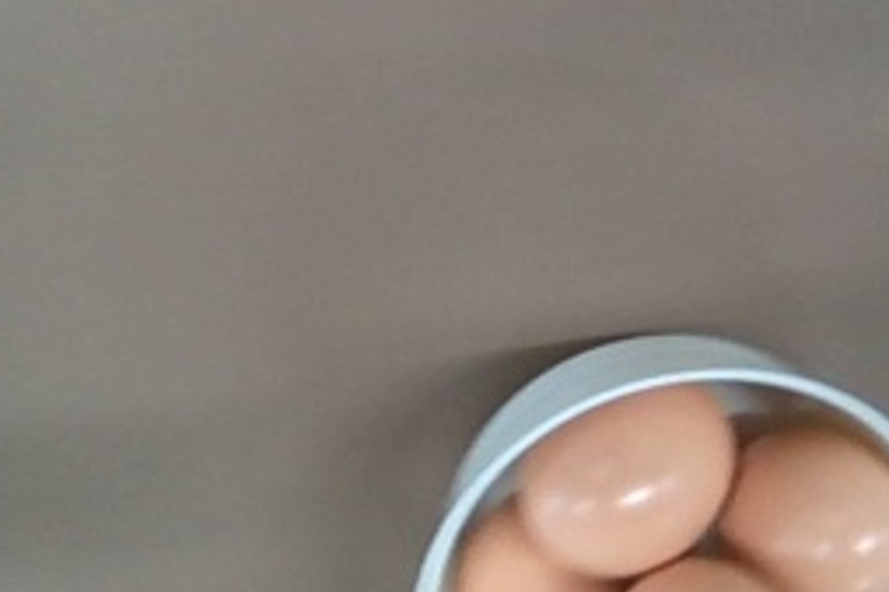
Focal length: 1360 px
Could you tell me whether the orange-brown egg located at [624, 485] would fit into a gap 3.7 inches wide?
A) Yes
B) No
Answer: A
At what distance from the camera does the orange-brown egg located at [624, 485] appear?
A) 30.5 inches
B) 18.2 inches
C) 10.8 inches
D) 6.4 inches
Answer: C
